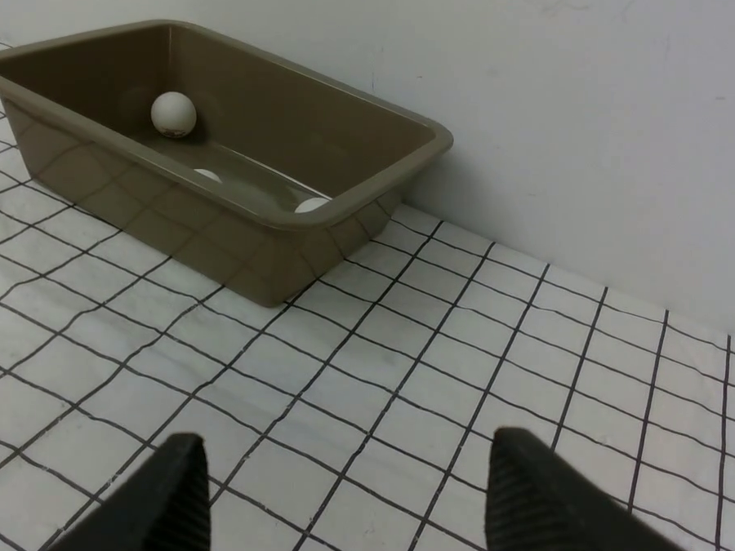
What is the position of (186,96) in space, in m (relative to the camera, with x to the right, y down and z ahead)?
(-0.164, -0.163, 0.670)

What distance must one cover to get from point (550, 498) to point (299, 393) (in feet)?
1.151

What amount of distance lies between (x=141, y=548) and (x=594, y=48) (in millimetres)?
530

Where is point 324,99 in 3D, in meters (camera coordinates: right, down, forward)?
(-0.036, -0.146, 0.615)

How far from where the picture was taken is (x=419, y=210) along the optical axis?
655 millimetres

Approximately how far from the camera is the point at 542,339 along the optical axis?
52.9 cm

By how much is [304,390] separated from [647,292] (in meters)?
0.308

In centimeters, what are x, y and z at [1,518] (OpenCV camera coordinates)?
(-16.9, 11.2, 33.2)

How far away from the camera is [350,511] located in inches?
14.58

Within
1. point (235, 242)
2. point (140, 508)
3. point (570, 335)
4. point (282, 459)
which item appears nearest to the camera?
point (140, 508)

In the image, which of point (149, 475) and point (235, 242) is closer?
point (149, 475)

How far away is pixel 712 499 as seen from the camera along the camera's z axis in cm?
43.2

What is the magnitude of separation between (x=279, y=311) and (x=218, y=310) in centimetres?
4.1

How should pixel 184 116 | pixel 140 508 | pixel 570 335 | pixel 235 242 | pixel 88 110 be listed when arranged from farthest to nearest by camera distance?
pixel 184 116 > pixel 88 110 > pixel 570 335 > pixel 235 242 > pixel 140 508

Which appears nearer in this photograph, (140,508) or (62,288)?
(140,508)

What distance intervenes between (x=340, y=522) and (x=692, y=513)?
20.0cm

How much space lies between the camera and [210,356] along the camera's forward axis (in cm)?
44.7

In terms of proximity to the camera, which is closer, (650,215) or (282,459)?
(282,459)

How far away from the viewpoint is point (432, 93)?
1.993ft

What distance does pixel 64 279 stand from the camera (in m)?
0.488

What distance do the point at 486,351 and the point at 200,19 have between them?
41.0cm

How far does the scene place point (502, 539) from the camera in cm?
10.9

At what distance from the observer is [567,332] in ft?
1.780
